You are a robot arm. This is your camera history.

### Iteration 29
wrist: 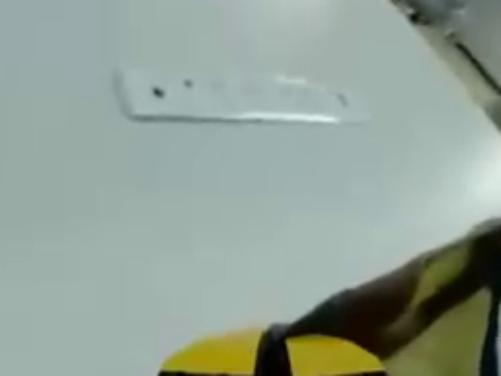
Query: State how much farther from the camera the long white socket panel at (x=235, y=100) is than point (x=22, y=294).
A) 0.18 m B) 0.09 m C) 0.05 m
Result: A) 0.18 m
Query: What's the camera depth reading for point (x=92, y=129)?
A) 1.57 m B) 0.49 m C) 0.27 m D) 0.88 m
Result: C) 0.27 m

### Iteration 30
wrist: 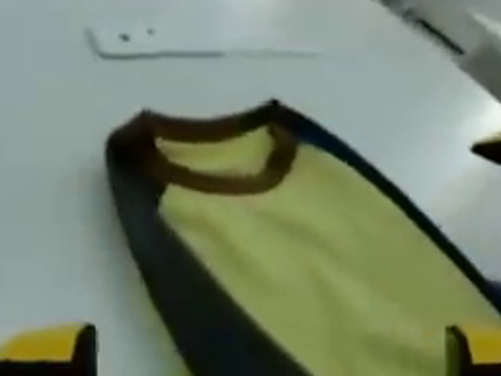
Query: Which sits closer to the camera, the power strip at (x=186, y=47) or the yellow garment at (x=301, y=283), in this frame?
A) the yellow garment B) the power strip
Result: A) the yellow garment
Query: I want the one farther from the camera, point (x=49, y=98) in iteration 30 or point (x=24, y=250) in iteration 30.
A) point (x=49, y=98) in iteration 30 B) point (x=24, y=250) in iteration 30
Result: A) point (x=49, y=98) in iteration 30
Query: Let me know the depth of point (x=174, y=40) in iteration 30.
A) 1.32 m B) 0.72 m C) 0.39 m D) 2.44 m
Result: C) 0.39 m
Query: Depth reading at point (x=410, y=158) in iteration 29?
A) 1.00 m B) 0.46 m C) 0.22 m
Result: B) 0.46 m
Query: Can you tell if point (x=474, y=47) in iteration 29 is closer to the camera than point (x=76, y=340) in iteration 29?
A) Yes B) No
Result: B) No
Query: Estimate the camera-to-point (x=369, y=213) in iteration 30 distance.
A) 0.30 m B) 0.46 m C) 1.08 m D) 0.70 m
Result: A) 0.30 m
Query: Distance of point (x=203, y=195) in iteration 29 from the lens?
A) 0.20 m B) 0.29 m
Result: B) 0.29 m
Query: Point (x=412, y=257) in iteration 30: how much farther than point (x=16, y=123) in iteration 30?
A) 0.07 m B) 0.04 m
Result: B) 0.04 m
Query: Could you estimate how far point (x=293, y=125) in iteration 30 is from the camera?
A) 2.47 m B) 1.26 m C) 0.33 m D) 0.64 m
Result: C) 0.33 m
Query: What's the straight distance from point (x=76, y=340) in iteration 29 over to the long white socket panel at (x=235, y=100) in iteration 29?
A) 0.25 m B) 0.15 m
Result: A) 0.25 m
